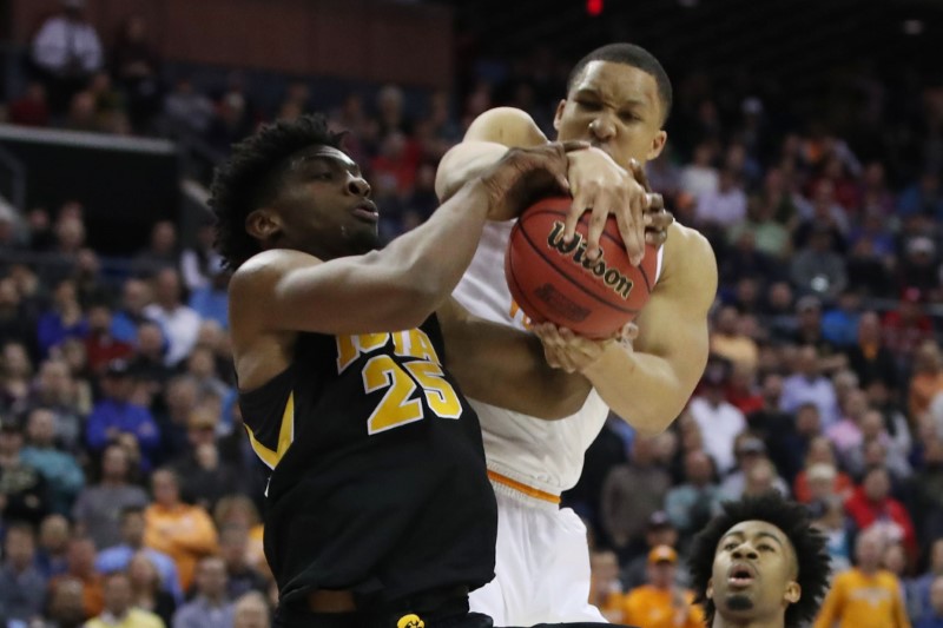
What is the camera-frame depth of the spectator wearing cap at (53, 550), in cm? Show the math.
Edge pixels: (55, 513), (50, 578)
Physical span across the line of sight ~ 36.7 cm
Apparent span = sqrt((55 - 50)**2 + (578 - 513)**2) = 65 px
Focal length ~ 2810 px
Distance from the camera = focal length * physical span / apparent span = 2810 * 36.7 / 65 = 1586.6 cm
